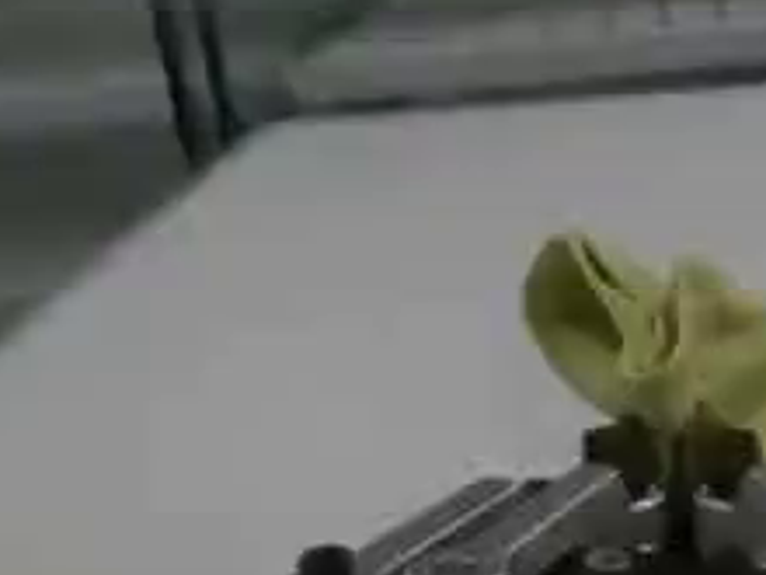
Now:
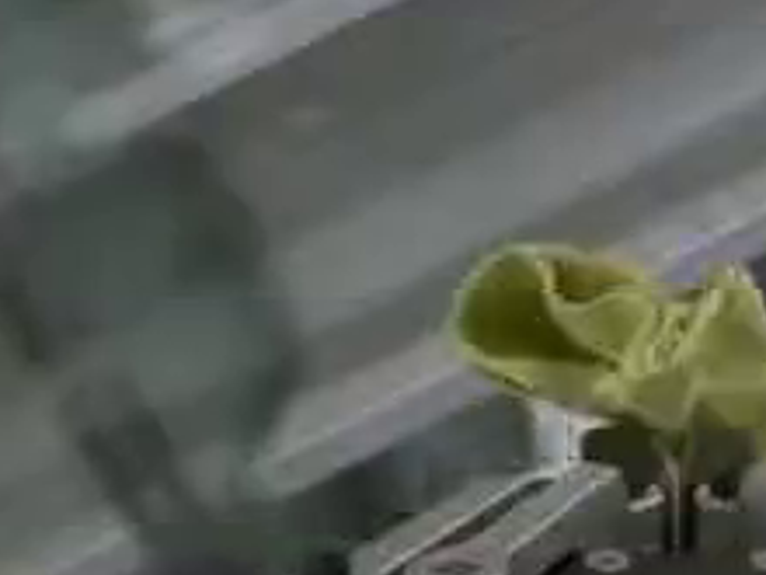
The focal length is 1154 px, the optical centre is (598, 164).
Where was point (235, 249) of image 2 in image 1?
out of view
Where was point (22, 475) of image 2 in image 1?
[98, 15]
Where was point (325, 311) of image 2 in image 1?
out of view
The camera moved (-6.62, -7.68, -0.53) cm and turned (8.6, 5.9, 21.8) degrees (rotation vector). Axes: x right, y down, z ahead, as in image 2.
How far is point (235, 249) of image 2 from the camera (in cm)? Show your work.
Same point in image 1: out of view, so can't triangulate
Depth ≈ 137.9 cm
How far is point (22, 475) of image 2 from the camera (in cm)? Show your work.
Same point in image 1: (98, 15)
Lens distortion: small
Corrected for the turn = (98, 15) rotated by (-8.6, -5.9, -21.8) degrees = (-38, 412)
Parallax in y = 412 - 475 = -63 px
Pixels from centre = 412 - 164 = 248 px
Depth = (focal length · move down - pixels from centre · move ahead) / parallax = (1154 · (-7.68) - 248 · (-0.53)) / (-63) = (-8862.72 - (-131.44)) / (-63) = -8731.28 / (-63) = 138.6 cm
